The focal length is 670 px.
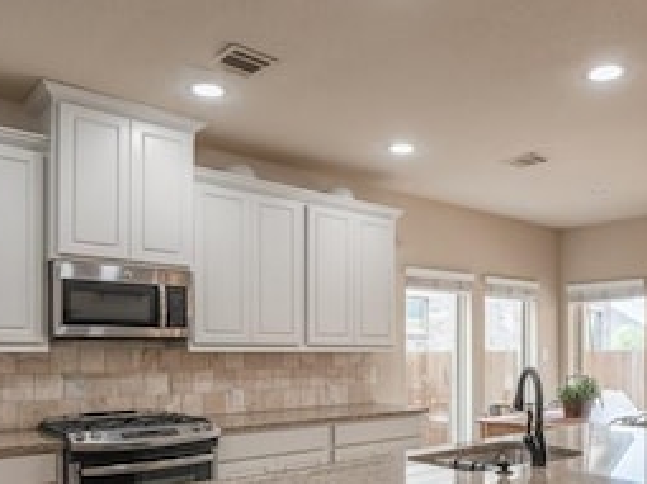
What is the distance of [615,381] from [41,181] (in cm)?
541

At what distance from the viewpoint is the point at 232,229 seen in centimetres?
432

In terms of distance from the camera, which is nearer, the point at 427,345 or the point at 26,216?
the point at 26,216

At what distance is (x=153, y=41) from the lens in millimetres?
3156

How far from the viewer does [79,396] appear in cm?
391

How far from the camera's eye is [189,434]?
351cm

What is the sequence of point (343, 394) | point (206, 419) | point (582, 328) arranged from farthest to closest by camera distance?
point (582, 328)
point (343, 394)
point (206, 419)

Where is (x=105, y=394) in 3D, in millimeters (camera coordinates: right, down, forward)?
(-1238, 907, 3990)

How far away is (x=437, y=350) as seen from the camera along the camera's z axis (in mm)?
5859

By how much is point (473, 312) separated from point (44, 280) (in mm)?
3740

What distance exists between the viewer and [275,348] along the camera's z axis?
14.4ft

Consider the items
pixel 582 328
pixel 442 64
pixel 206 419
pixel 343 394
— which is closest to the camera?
pixel 442 64

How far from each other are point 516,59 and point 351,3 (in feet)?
2.81

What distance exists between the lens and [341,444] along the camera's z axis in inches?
167

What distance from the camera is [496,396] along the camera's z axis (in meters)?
6.17

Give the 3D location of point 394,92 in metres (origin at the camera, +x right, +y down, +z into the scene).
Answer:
(0.39, -0.75, 3.58)

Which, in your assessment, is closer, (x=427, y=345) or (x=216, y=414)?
(x=216, y=414)

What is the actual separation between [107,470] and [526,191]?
151 inches

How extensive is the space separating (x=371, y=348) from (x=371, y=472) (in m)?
2.65

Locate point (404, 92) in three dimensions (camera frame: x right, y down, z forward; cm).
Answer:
(45, -75, 357)

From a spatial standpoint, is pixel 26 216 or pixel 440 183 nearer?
pixel 26 216

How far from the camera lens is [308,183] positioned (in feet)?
17.1

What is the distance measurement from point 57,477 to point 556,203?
454 cm
